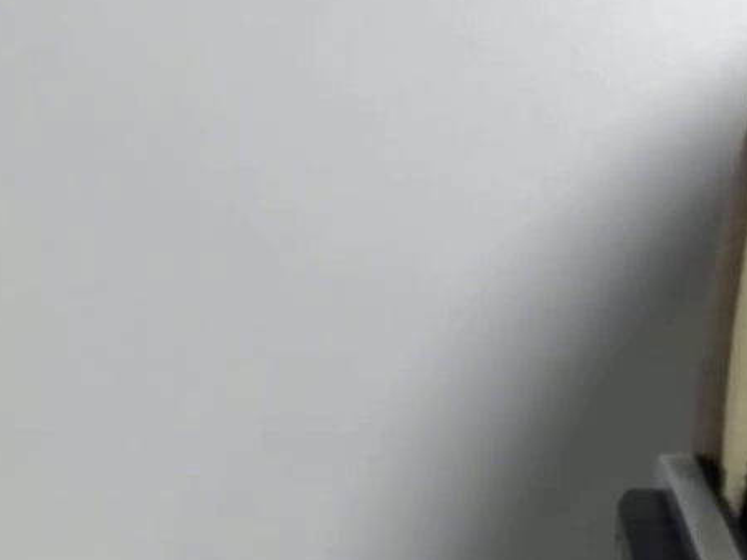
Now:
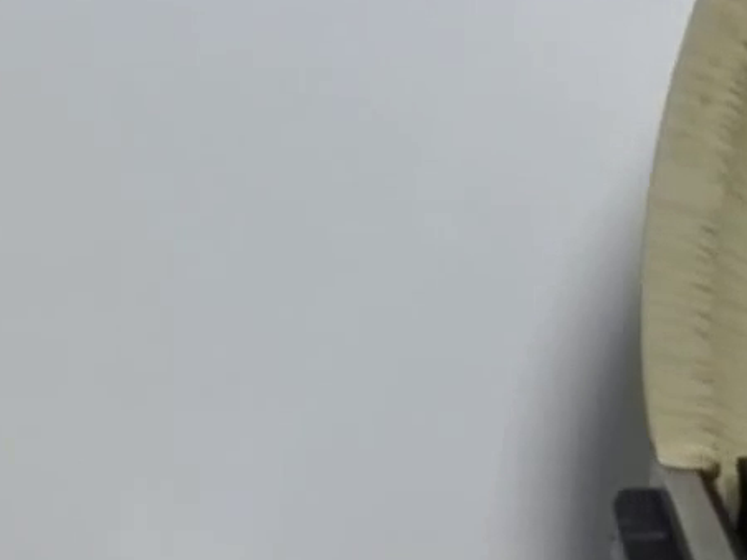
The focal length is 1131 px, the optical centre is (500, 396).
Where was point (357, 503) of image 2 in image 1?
[230, 541]
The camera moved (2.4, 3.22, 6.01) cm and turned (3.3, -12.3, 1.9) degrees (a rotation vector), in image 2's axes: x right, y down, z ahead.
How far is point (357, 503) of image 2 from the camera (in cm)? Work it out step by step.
In image 1: (230, 541)
Lens distortion: small
Corrected for the turn = (230, 541) rotated by (-3.3, 12.3, -1.9) degrees = (482, 608)
Disparity in x = 482 - 357 = 125 px
Pixels from centre = 482 - 500 = -18 px
Depth = (focal length * move right - pixels from centre * move ahead) / disparity = (1131 * 2.4 - (-18) * 6.01) / 125 = (2714.4 - (-108.18)) / 125 = 2822.58 / 125 = 22.6 cm
